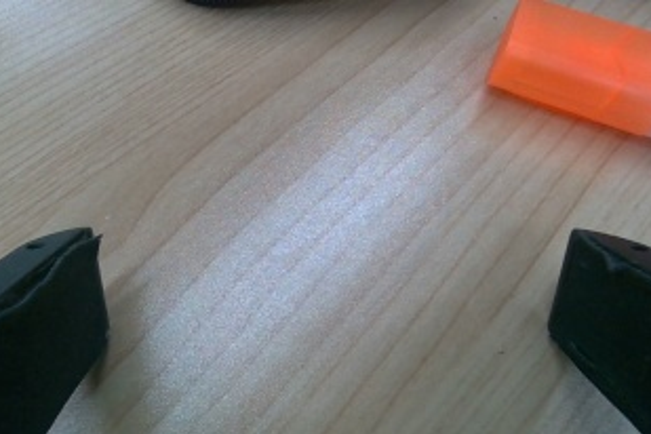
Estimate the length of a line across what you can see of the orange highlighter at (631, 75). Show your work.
Physical span ≈ 2.4 cm
Edge pixels: (615, 128), (646, 29)
Span in the image = √((646 - 615)² + (128 - 29)²) = 104 px
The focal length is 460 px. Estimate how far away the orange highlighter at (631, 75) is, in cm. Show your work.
Distance = focal length × physical span / span in the image = 460 × 2.4 / 104 = 10.6 cm
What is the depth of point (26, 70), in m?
0.12
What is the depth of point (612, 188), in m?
0.11
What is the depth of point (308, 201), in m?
0.11
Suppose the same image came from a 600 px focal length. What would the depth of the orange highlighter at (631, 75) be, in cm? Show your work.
Distance = focal length × physical span / span in the image = 600 × 2.4 / 104 = 13.8 cm
